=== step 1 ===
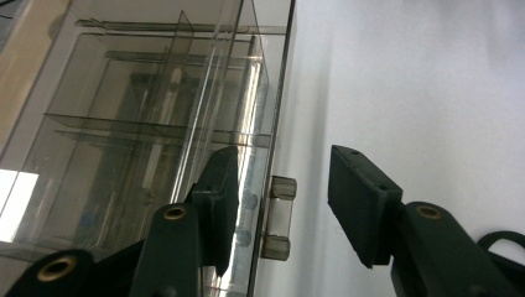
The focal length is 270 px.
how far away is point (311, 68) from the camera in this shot ~23.7 cm
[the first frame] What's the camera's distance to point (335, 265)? ~18.5 cm
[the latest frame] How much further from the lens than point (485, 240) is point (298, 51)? ~7.0 cm
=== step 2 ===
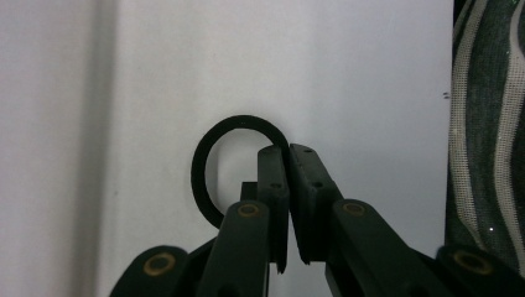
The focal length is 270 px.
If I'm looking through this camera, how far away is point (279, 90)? ~11.7 cm
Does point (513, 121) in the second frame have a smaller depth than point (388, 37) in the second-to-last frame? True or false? true
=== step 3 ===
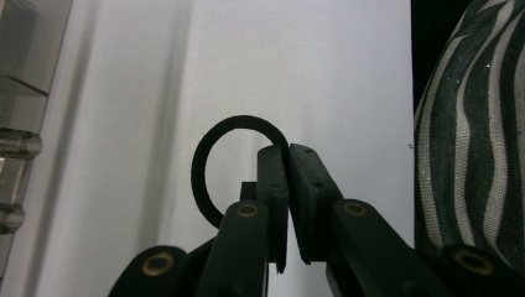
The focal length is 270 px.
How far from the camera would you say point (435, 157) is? ~18.4 cm
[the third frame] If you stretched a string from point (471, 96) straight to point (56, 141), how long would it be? ~28.0 cm
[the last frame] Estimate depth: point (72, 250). ~16.2 cm
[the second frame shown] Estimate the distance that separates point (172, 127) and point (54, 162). ~5.7 cm
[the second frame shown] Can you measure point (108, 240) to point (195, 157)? ~5.4 cm
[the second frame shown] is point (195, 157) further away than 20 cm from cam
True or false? false
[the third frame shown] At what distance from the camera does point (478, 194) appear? ~16.8 cm
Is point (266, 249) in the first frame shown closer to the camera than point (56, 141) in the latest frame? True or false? true
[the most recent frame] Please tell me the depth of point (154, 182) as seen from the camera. ~16.7 cm
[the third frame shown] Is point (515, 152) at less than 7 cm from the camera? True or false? false
